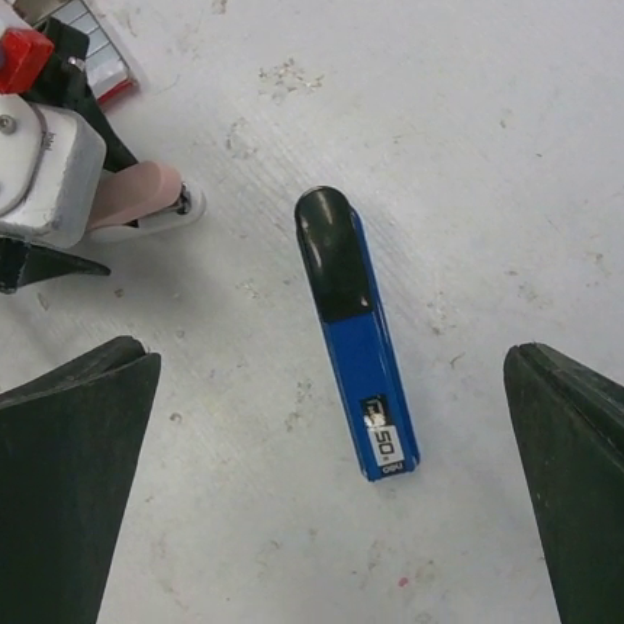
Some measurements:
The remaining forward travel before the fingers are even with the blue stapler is nine centimetres.
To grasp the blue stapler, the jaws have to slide right.
